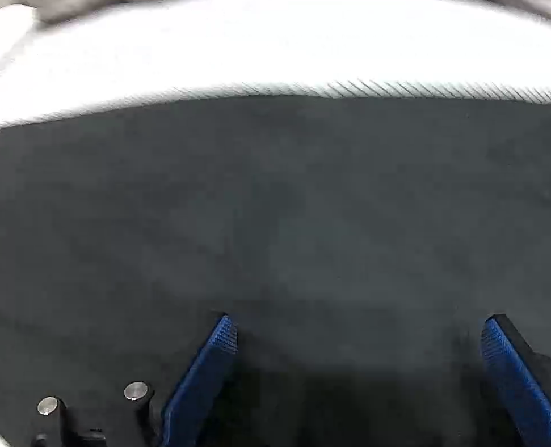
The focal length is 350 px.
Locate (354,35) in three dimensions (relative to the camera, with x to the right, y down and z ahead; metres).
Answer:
(0.078, -0.207, 0.334)

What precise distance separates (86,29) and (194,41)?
0.37 m

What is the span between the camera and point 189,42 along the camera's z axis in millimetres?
386

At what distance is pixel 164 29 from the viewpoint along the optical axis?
0.44 meters

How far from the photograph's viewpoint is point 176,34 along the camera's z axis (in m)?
0.41

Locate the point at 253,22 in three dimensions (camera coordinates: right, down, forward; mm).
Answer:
(-40, -256, 396)

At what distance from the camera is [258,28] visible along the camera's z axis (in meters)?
0.38

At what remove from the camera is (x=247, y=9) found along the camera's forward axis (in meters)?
0.44

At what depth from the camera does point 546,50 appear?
0.30 m

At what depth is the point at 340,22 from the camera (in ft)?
1.20

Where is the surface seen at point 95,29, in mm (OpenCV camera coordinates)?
(-368, -356, 522)

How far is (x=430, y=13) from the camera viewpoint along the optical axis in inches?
14.52

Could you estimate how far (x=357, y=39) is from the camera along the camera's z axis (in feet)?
1.07
